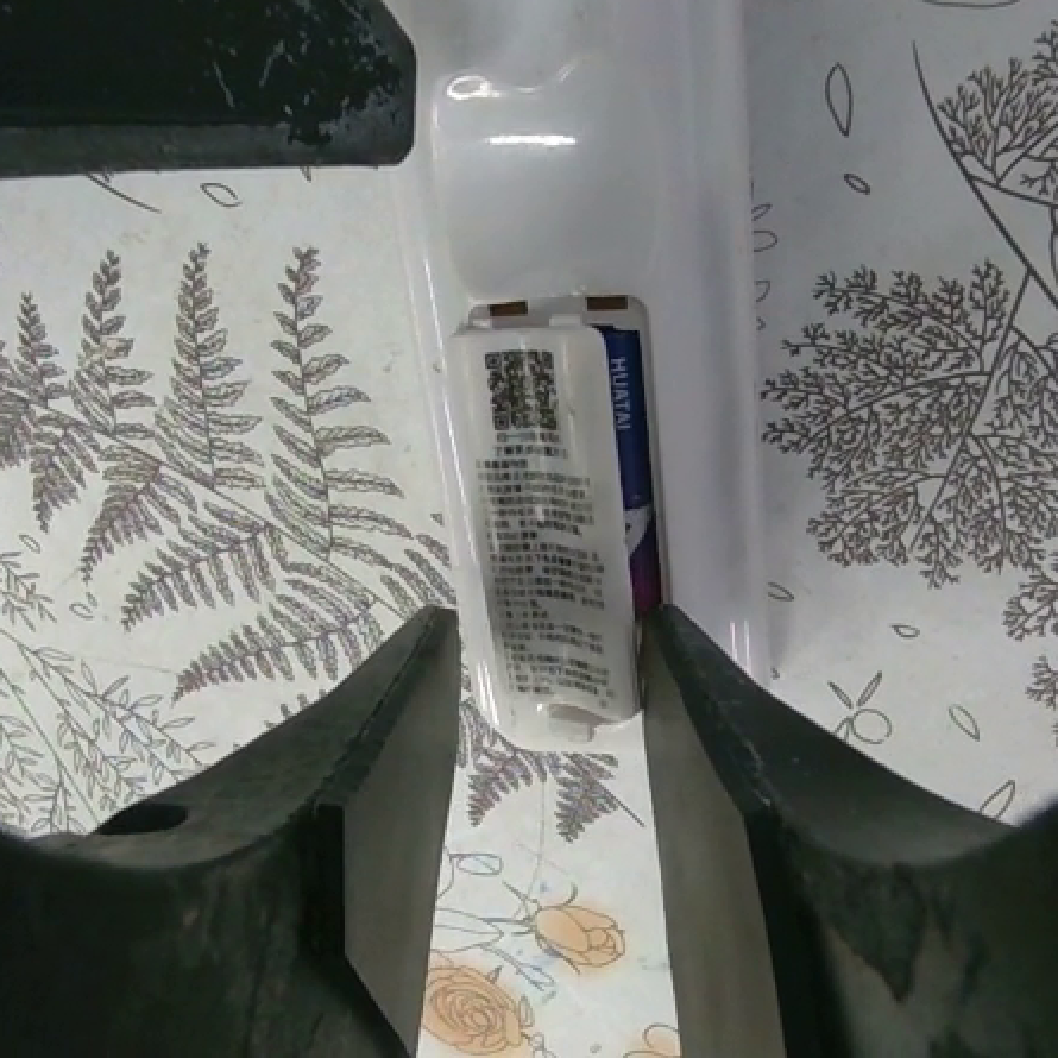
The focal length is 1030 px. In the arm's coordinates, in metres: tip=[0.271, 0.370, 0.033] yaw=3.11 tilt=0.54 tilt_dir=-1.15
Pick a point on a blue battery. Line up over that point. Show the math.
Blue battery: pixel (624, 343)
Where the gripper would land: (548, 625)
Gap right in the image ≈ 0.011 m
Gap up in the image ≈ 0.043 m
Image right, in the arm's axes = (cos(yaw), sin(yaw)) = (cos(3.11), sin(3.11)) = (-1.000, 0.032)
Image up, in the arm's axes = (-sin(yaw), cos(yaw)) = (-0.032, -1.000)
Move = gap right × image right + gap up × image up = 0.011 × (-1.000, 0.032) + 0.043 × (-0.032, -1.000) = (-0.012, -0.043) m
New position = tip + move = (0.271, 0.370) + (-0.012, -0.043) = (0.259, 0.327) m
Length of the move = √((-0.012)² + (-0.043)²) = 0.045 m
Lined up already (within 0.02 m)? 0.045 ≥ 0.02, so no
